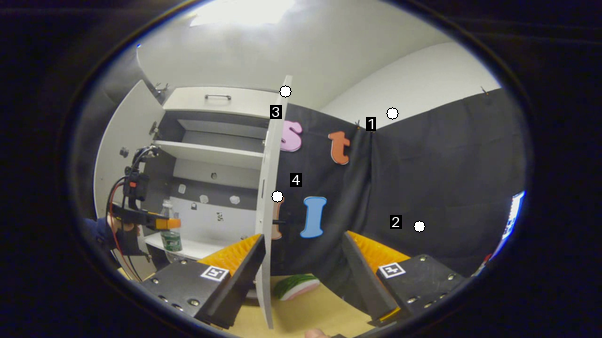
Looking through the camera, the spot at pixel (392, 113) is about 42.5 inches away.
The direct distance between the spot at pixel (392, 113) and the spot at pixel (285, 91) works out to 49.4 inches.
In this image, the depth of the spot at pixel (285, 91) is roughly 9.8 inches.
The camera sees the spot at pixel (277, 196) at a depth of 31.6 inches.
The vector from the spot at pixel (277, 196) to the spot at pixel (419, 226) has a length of 32.3 inches.
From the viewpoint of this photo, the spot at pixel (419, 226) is 22.9 inches away.
